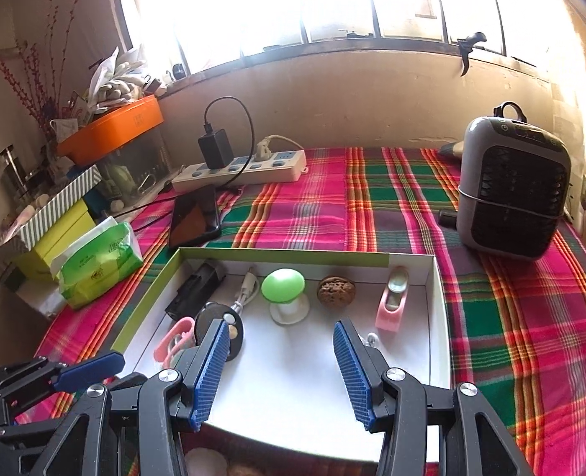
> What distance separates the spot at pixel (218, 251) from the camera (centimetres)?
23.5 cm.
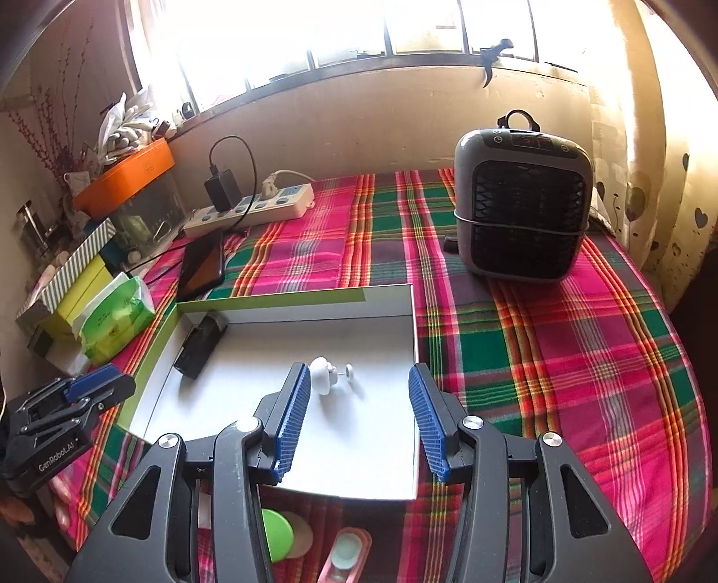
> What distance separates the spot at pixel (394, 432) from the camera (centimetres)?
16.1 cm.
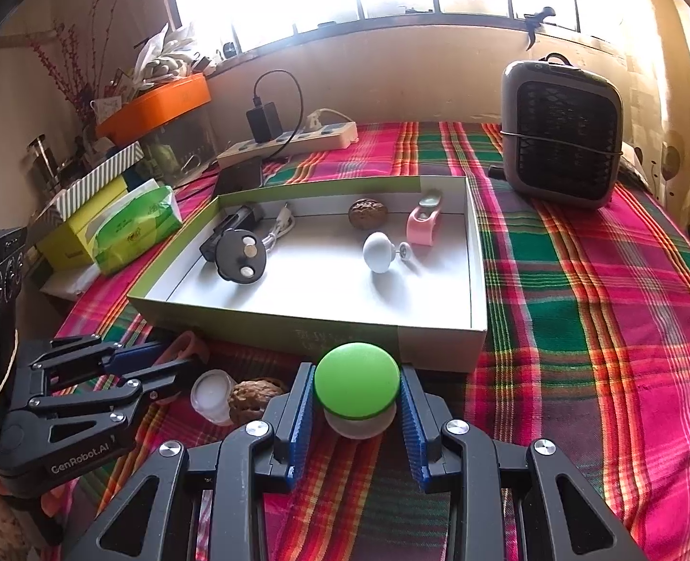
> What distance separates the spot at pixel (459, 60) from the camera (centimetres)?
39.4 cm.
